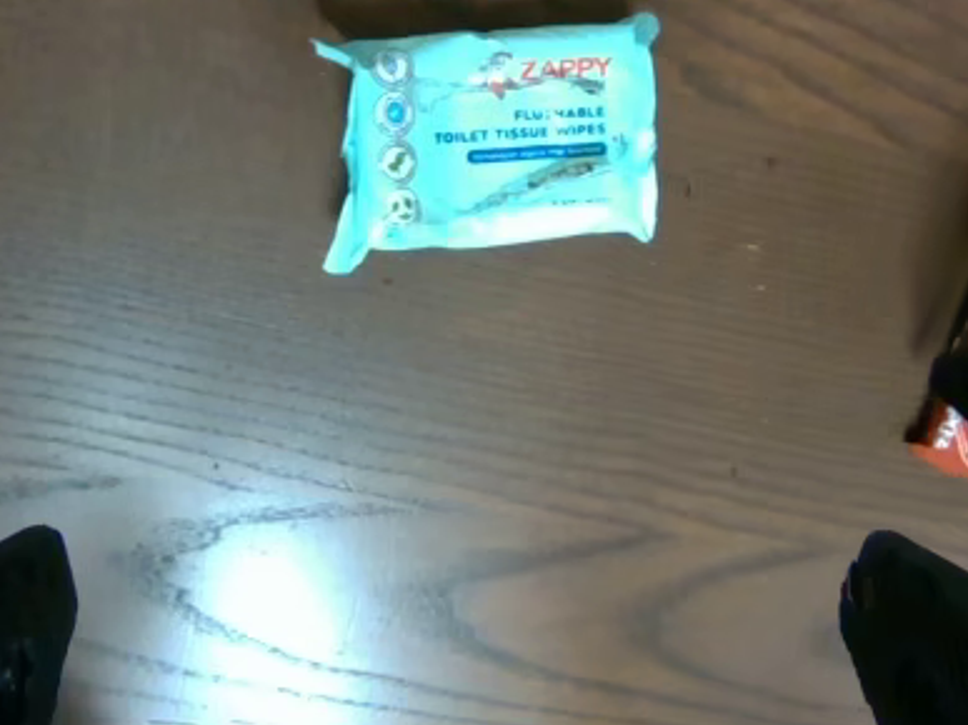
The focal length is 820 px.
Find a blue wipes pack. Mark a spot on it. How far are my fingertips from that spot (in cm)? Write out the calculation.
Where the fingertips would meet: pixel (445, 576), depth ≈ 9.5 cm
Blue wipes pack: pixel (501, 146), depth ≈ 27.5 cm
Ahead = object depth - fingertip depth = 27.5 - 9.5 = 18.0 cm
Right of the fingertips ≈ 1.7 cm
Down from the fingertips ≈ -8.2 cm
Distance = sqrt(ahead^2 + right^2 + down^2) = sqrt(18.0^2 + 1.7^2 + (-8.2)^2) = 19.9 cm
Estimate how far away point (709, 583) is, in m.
0.361
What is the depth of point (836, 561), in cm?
37.4
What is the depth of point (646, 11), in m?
0.310
